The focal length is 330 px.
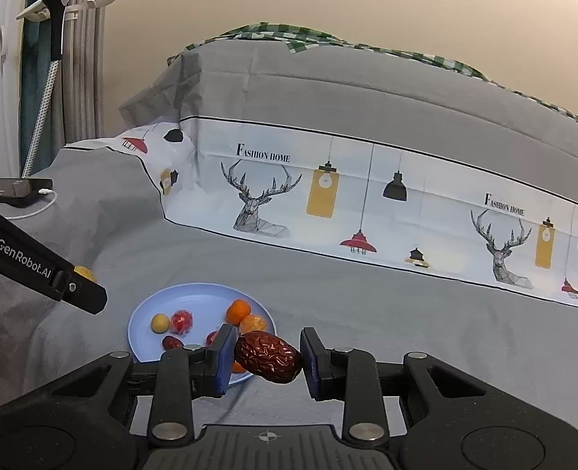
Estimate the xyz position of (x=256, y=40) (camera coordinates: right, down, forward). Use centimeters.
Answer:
(-7.6, -49.7, 74.5)

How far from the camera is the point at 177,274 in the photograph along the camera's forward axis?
21.52 inches

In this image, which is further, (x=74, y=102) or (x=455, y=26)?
(x=74, y=102)

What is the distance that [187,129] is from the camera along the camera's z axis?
0.789 metres

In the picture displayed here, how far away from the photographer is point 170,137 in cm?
76.5

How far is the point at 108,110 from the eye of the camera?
3.392 feet

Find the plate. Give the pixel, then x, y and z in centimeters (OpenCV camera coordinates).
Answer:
[145,314], at (-20.0, 10.9, 42.5)

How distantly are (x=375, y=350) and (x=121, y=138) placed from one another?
0.661m

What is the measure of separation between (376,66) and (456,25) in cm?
33.7

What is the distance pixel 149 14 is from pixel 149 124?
42.9 centimetres

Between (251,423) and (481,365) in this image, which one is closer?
(251,423)

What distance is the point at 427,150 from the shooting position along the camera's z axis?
2.358 ft

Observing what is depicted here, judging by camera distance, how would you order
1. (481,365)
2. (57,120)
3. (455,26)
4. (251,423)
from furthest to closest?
(57,120) → (455,26) → (481,365) → (251,423)

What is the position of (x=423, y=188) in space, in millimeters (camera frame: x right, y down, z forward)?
(312, -110, 732)

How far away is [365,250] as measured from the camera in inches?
27.78

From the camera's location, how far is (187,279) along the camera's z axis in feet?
1.768

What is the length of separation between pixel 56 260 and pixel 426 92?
79.5cm

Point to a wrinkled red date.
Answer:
(268, 357)

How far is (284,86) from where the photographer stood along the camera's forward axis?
2.411ft
